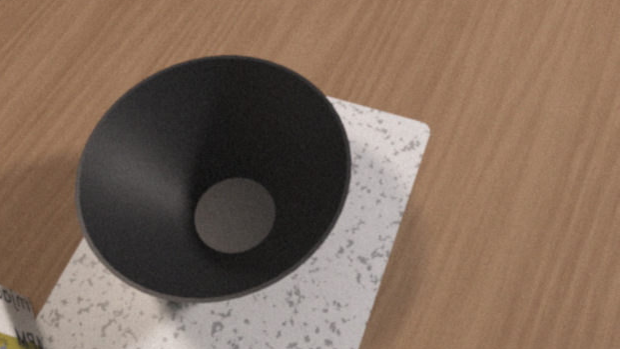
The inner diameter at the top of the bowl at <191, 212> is 17.2 cm.
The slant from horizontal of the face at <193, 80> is 59°.
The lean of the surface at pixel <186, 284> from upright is 34°.
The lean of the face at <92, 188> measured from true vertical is 30°.
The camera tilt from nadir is 28°.
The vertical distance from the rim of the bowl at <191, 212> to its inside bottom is 7.9 cm.
